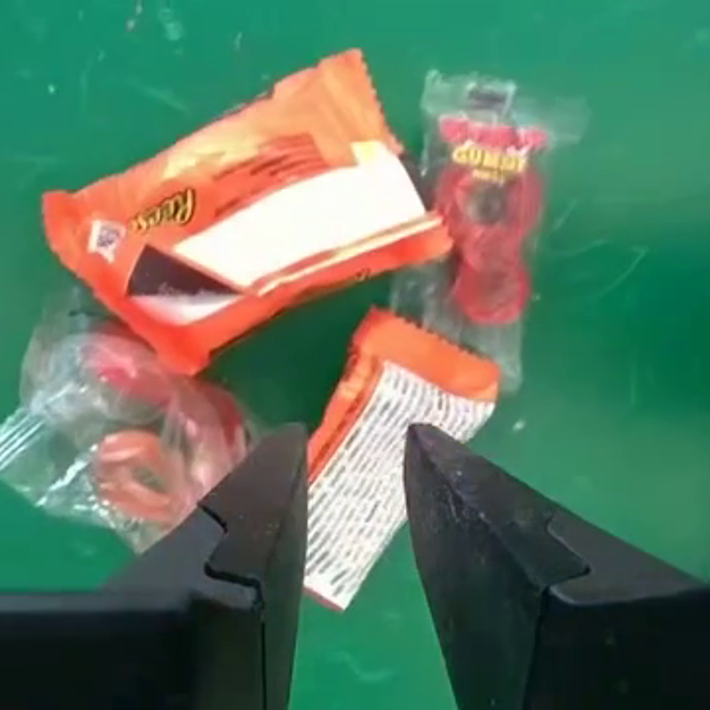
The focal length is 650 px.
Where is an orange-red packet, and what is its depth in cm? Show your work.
Position in the image: (271, 210)
Opposite edges: (98, 293), (399, 150)
Apparent size = sqrt((399 - 98)**2 + (293 - 150)**2) = 333 px
Actual size ~ 7.9 cm
Depth = focal length * actual size / apparent size = 650 * 7.9 / 333 = 15.4 cm
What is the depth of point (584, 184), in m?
0.166
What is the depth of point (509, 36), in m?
0.158
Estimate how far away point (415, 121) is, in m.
0.159
